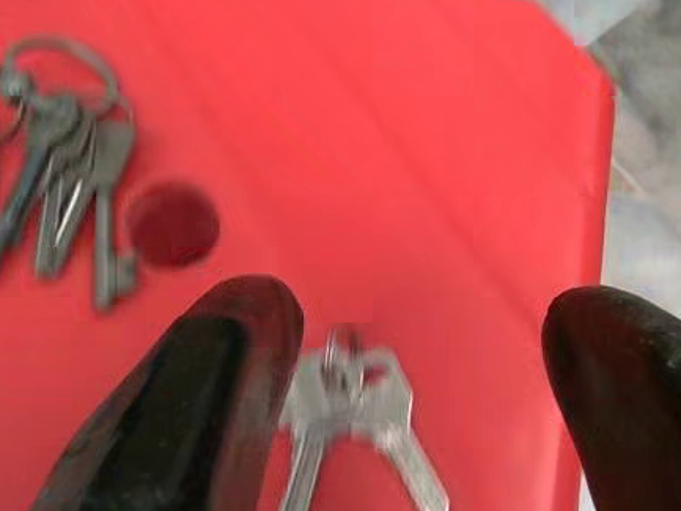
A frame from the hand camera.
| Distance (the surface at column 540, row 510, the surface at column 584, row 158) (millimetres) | 112 |
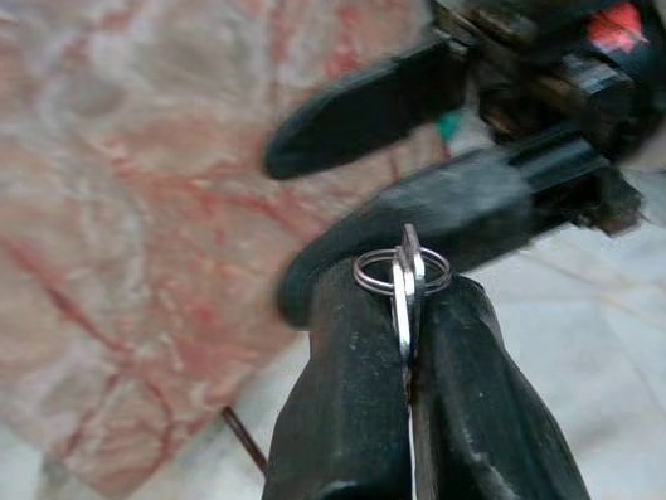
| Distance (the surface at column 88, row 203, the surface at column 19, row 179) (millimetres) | 74 |
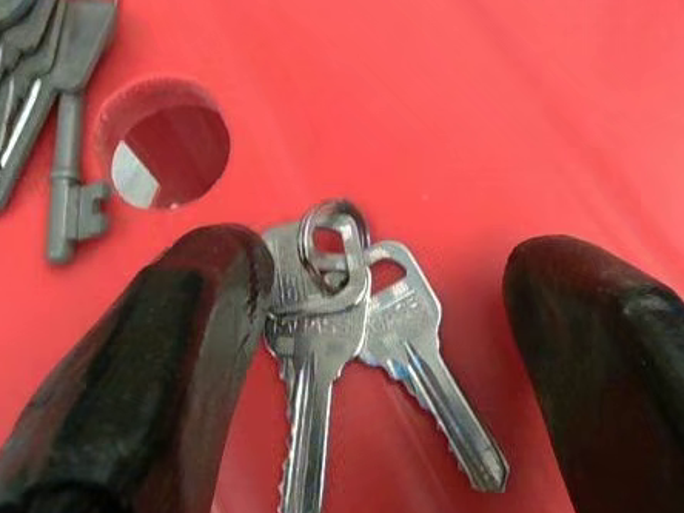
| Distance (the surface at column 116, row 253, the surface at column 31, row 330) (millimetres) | 20 |
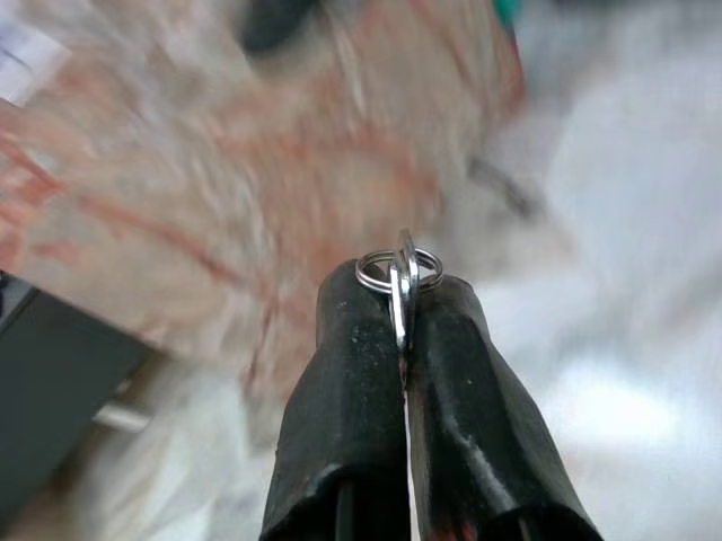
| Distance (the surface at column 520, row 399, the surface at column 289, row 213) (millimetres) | 693 |
